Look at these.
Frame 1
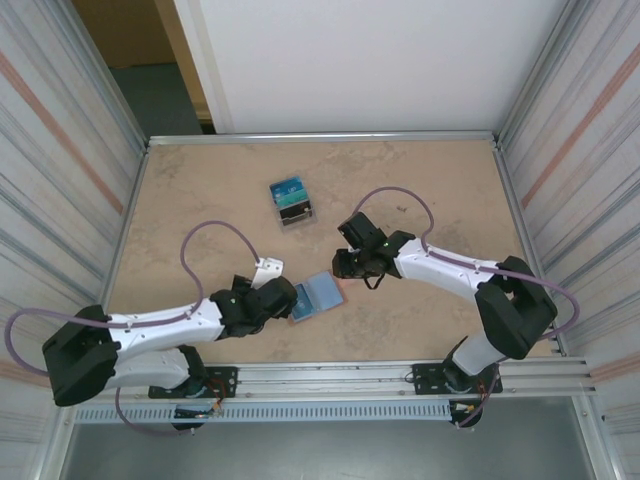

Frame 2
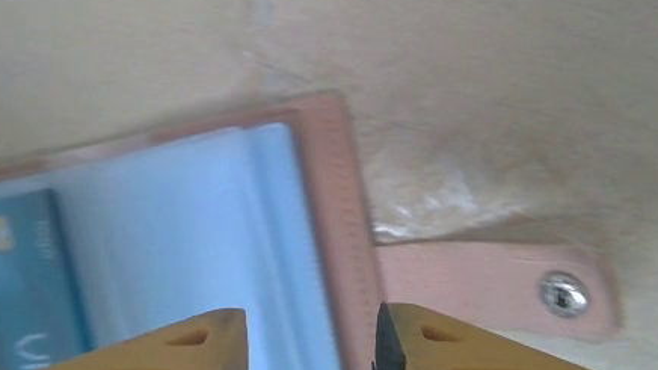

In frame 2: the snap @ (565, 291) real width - 12 mm
